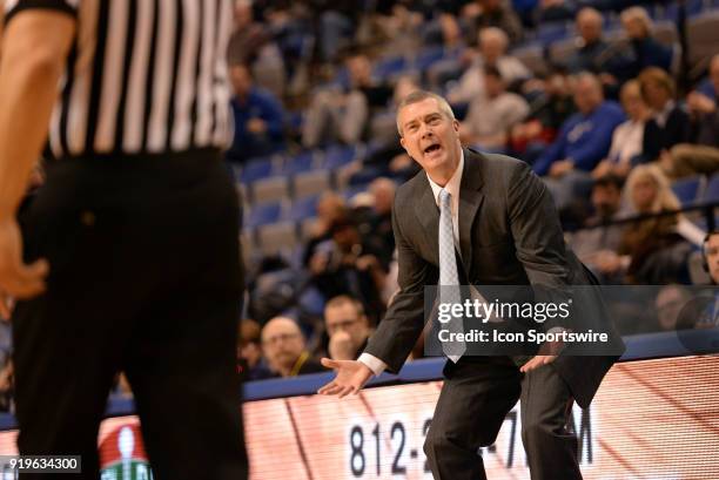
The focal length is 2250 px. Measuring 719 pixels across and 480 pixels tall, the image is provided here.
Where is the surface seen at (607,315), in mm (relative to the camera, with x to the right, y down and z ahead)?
(902, 273, 8173)

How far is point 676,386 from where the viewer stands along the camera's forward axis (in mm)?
8507

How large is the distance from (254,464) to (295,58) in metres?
19.2

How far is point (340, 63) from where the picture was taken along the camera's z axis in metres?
28.1

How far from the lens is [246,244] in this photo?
65.9ft

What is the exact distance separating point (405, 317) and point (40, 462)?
170 inches

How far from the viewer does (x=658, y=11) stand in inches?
829

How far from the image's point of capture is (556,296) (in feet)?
25.3

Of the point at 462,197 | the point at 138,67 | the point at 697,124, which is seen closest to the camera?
the point at 138,67

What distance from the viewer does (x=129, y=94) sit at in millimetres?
4212

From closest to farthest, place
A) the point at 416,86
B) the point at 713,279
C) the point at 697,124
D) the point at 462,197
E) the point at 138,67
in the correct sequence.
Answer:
1. the point at 138,67
2. the point at 462,197
3. the point at 713,279
4. the point at 697,124
5. the point at 416,86

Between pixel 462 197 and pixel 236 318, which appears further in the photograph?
pixel 462 197

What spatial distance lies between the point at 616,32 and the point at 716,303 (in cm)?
1108

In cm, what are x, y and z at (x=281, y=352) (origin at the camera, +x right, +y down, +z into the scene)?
(-44, 63, 1263)

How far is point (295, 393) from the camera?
980cm

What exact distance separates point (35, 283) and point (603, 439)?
16.6ft

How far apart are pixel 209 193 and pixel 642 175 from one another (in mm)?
9725

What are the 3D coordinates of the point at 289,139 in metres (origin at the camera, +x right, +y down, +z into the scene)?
(-0.78, -1.13, 25.08)

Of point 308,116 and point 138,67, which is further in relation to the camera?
point 308,116

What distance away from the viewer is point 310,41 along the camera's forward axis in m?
28.7

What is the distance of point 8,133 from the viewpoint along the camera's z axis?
12.9ft

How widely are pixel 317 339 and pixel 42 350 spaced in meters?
11.3

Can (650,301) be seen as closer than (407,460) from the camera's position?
No
